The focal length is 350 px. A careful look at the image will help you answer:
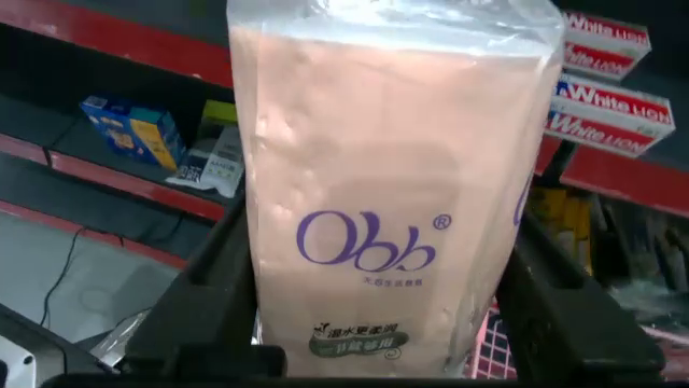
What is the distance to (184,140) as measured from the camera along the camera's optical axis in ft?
2.651

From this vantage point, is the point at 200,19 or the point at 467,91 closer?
the point at 467,91

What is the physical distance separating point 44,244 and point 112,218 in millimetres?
277

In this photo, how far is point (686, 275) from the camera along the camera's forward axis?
29.22 inches

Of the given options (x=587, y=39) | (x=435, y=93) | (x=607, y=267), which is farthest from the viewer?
(x=607, y=267)

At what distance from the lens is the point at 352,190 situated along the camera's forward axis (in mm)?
72

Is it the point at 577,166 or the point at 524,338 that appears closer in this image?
the point at 524,338

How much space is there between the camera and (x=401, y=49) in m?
0.062

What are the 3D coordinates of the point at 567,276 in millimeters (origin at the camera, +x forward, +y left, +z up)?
(81, -53, -19)

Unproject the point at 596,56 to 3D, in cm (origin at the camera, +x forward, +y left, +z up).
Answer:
(38.2, -28.0, 15.4)

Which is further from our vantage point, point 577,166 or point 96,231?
point 96,231

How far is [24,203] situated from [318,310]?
4.778ft

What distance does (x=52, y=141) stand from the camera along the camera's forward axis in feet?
2.599

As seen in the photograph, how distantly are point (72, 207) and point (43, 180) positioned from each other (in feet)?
0.516

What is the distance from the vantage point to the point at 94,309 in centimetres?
109.7

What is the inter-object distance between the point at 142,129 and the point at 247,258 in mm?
715

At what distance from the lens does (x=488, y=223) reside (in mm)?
78

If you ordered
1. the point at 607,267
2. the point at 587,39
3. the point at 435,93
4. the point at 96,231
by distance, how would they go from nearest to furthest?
1. the point at 435,93
2. the point at 587,39
3. the point at 607,267
4. the point at 96,231

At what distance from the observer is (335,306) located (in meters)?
0.087

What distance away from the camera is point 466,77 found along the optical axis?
6.3cm

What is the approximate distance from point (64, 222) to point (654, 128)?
1438 mm

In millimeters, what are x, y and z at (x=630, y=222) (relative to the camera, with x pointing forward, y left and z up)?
(776, -642, -58)
